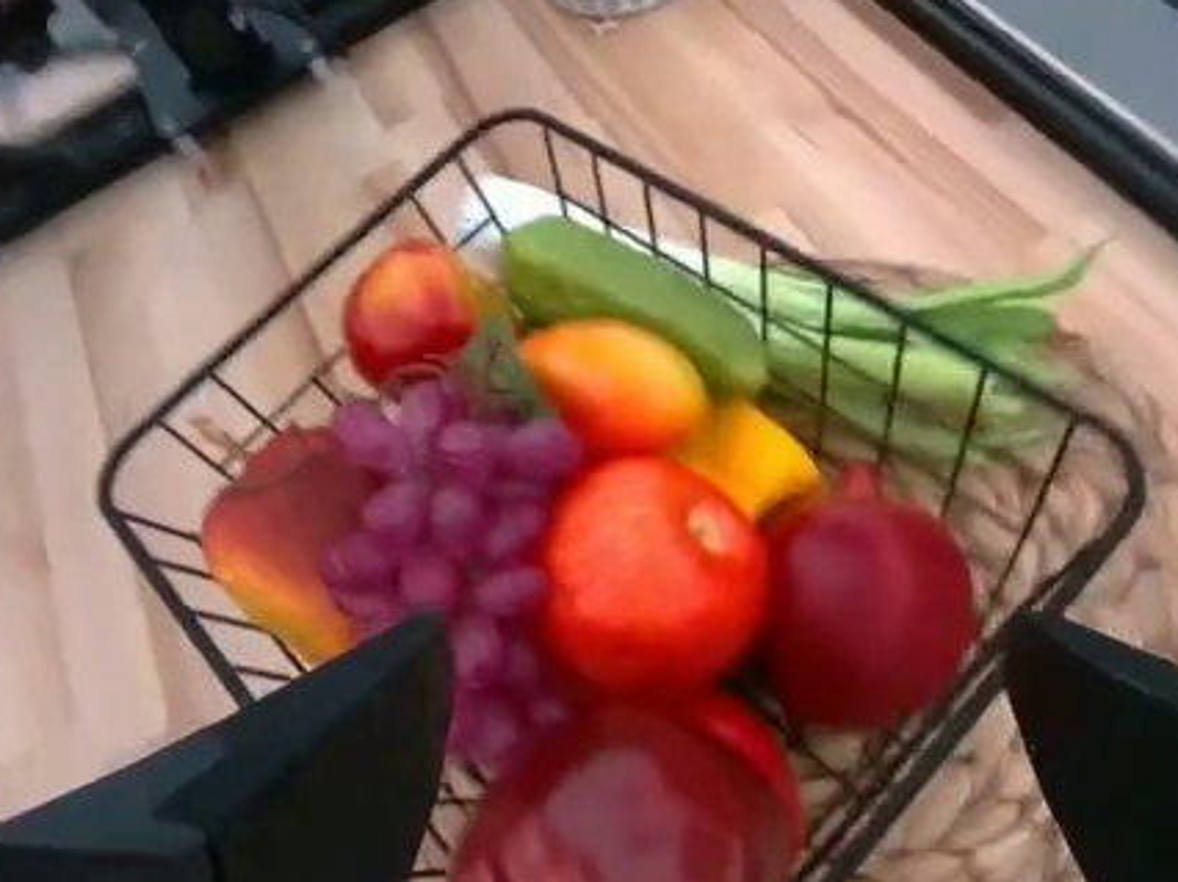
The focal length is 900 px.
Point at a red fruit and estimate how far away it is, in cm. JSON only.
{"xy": [872, 631], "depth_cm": 27.6}
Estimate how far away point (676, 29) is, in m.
0.564
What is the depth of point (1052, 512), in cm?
36.3
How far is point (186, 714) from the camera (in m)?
0.419
